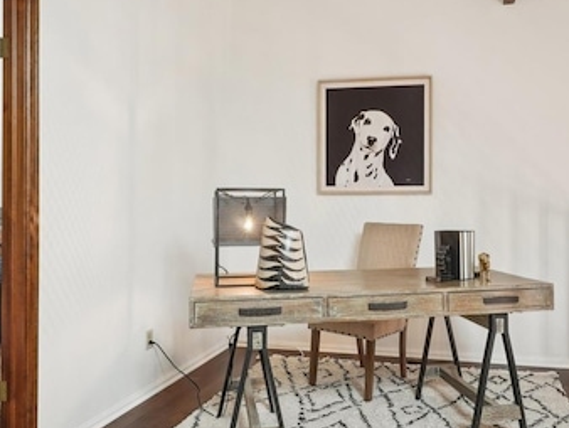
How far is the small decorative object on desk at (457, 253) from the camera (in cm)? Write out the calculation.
Edge pixels: (454, 229), (454, 281)
Physical span ≈ 23.1 cm
Apparent span = 281 - 229 = 52 px
Focal length ≈ 550 px
Depth = focal length * physical span / apparent span = 550 * 23.1 / 52 = 244.3 cm
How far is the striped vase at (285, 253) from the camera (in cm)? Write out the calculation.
Edge pixels: (268, 217), (268, 290)
Physical span ≈ 28.6 cm
Apparent span = 290 - 217 = 73 px
Depth = focal length * physical span / apparent span = 550 * 28.6 / 73 = 215.5 cm
